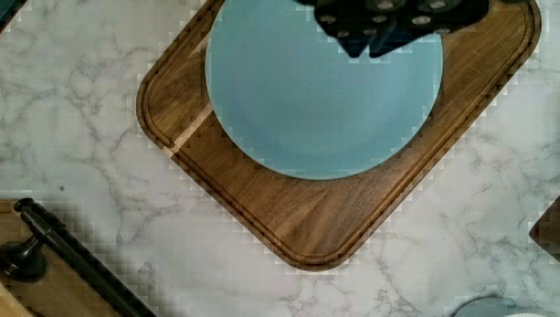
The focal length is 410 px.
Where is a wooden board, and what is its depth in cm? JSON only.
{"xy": [313, 218], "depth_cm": 46.0}
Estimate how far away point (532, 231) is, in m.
0.438
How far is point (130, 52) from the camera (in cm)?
50.9
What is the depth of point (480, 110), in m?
0.440
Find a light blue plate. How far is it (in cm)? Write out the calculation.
Location: (321, 111)
Edges: (207, 67), (425, 121)
Size in pixels = √((425 − 207)² + (121 − 67)²) = 225 px
Actual size ≈ 24.5 cm
Distance = focal length × actual size / size in pixels = 410 × 24.5 / 225 = 44.6 cm
